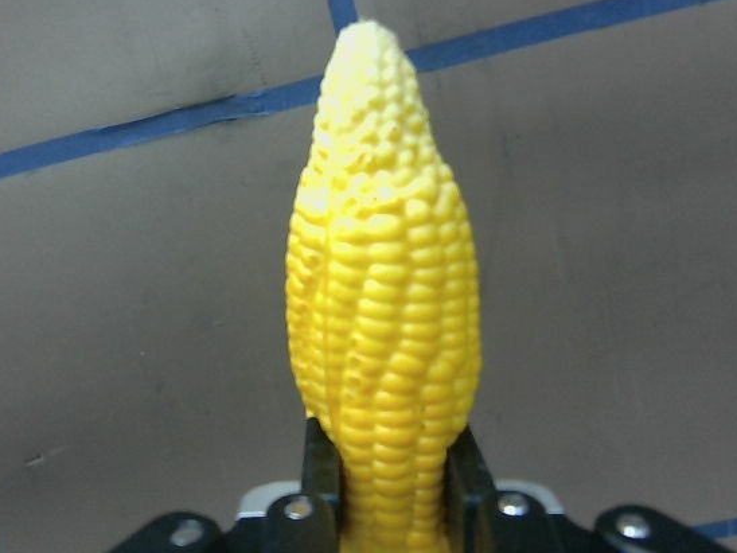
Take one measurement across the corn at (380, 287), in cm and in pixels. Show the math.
Real span: about 4.2 cm
Edge pixels: (287, 291), (476, 284)
Span in pixels = sqrt((476 - 287)^2 + (291 - 284)^2) = 189 px
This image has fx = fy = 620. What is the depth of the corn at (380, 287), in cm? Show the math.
Depth = focal length * real span / span in pixels = 620 * 4.2 / 189 = 13.8 cm
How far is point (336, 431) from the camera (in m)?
0.14
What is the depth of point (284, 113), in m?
0.25
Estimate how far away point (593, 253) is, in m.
0.26
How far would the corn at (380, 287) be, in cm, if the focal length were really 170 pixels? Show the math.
Depth = focal length * real span / span in pixels = 170 * 4.2 / 189 = 3.8 cm
